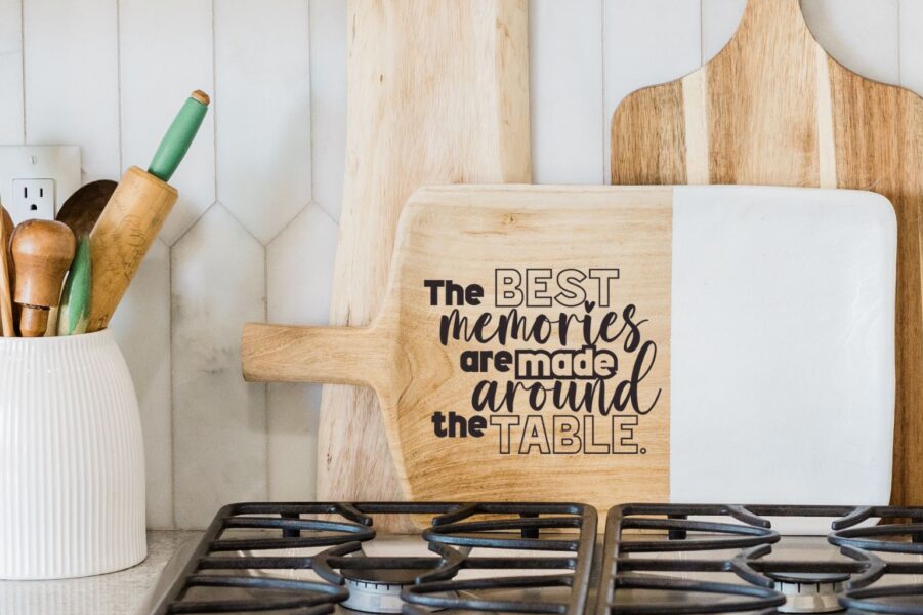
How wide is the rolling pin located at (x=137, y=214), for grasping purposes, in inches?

1.8 inches

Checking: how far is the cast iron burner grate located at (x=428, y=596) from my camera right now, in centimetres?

131.2 centimetres

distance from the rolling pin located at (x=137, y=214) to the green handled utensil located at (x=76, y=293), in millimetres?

80 millimetres

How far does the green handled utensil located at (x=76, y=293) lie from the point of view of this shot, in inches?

56.7 inches

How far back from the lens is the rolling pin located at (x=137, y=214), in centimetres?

147.8 centimetres

